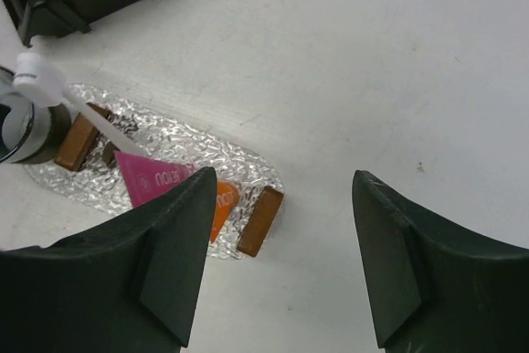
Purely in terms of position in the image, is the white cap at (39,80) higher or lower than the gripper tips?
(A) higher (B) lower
A
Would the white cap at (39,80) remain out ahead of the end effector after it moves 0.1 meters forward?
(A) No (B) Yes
A
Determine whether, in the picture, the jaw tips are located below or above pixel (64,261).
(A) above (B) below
A
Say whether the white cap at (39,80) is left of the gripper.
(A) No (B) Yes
B
